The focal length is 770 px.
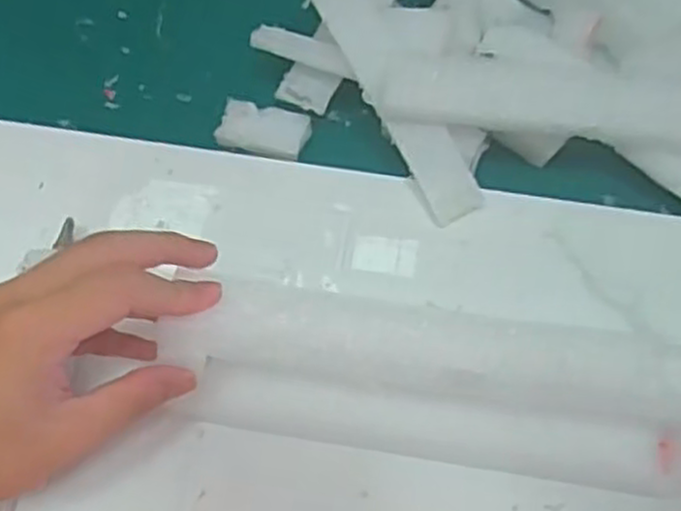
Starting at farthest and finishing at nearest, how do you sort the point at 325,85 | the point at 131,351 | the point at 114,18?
the point at 114,18
the point at 325,85
the point at 131,351

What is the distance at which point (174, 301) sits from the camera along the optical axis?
29.4 cm

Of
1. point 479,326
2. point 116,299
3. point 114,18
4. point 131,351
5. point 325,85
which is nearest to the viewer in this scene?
point 116,299

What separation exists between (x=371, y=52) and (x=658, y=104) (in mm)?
150

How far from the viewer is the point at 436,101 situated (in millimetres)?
420

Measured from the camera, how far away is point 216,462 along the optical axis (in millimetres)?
356

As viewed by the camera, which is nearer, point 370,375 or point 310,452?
point 370,375

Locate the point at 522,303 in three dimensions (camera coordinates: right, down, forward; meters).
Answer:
(0.095, 0.027, 0.418)

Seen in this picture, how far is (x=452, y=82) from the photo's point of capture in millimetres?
416

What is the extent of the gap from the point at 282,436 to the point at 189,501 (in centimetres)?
5.4

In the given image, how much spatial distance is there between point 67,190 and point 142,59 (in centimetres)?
11.5

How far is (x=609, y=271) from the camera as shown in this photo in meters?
0.430

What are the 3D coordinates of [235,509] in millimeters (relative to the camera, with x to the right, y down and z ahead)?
(-50, 120, 348)

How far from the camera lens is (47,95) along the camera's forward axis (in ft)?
1.559

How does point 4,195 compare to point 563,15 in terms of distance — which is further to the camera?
point 563,15

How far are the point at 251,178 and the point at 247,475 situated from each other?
0.174m

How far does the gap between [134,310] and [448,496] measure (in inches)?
6.91

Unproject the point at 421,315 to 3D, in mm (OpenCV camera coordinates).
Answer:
(32, 25, 315)

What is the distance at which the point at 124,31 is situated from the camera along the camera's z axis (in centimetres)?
50.6

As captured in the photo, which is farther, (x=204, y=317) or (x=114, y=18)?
(x=114, y=18)

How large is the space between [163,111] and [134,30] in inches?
2.79

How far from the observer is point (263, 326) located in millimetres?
308

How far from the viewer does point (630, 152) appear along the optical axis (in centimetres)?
44.9
